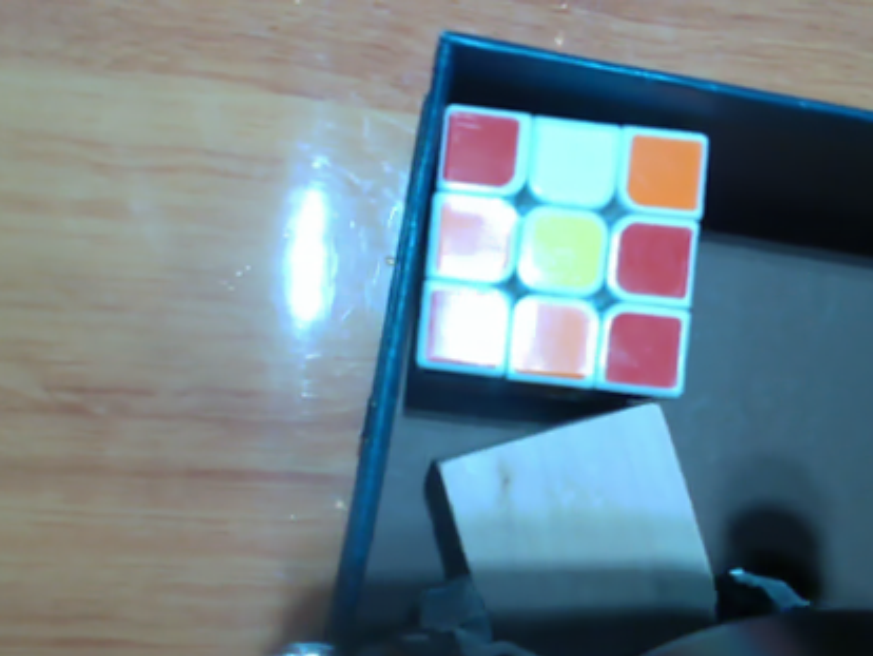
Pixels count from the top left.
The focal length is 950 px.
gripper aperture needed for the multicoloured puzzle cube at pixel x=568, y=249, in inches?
2.2 inches
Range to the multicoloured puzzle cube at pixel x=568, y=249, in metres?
0.199 metres
